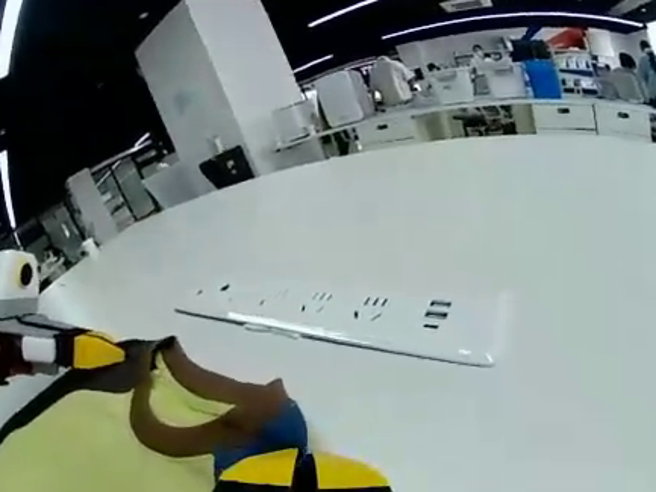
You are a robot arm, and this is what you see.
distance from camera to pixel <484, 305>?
Close to 17.4 cm.
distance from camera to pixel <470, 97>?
Close to 168.6 cm.
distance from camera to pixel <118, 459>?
Close to 12.7 cm.
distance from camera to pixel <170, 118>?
Close to 276.4 cm.
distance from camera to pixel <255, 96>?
Close to 259.8 cm.
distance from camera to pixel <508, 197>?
Close to 30.4 cm.
